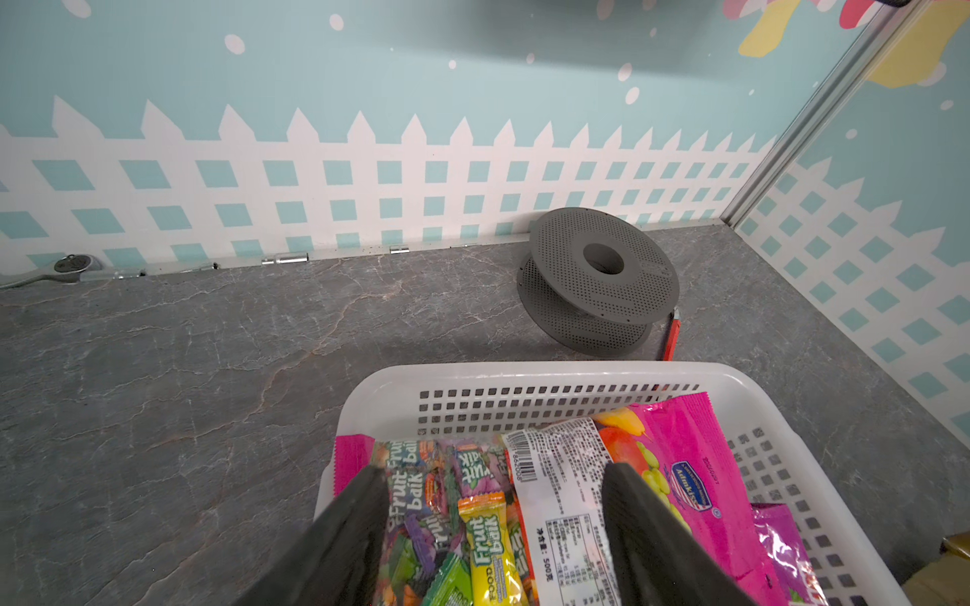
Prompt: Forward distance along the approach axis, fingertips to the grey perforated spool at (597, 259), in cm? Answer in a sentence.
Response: Along the gripper's pointing direction, the grey perforated spool at (597, 259) lies ahead of the fingertips by 37 cm.

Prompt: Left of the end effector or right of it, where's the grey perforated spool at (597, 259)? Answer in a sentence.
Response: Compared with the jaws, the grey perforated spool at (597, 259) is off to the right.

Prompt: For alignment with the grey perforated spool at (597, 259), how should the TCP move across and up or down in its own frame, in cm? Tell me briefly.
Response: The gripper should go 15 cm right and 8 cm down.

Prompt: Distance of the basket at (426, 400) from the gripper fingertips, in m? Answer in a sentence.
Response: The separation between the fingertips and the basket at (426, 400) measures 0.17 m.

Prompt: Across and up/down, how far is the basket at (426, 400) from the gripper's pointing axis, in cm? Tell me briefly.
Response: Move the gripper 5 cm left and 9 cm down.

